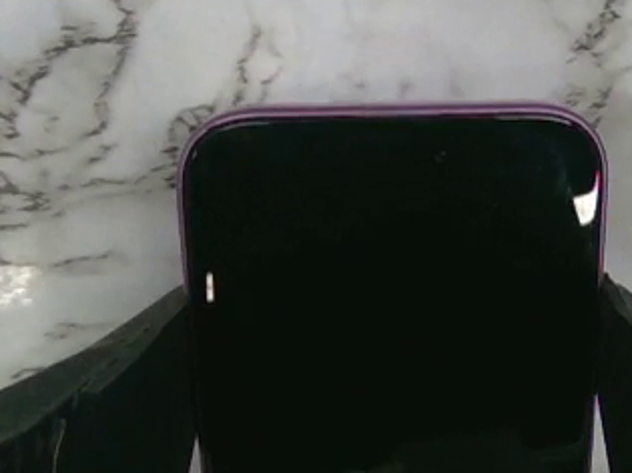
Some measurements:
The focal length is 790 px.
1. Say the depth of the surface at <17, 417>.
9.5 centimeters.
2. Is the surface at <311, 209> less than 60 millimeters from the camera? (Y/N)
N.
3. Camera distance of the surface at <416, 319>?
14.2 centimeters.
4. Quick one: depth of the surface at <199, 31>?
15.7 centimeters.
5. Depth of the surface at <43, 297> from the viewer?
15.8 centimeters.
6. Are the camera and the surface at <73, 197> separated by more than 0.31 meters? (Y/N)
N.
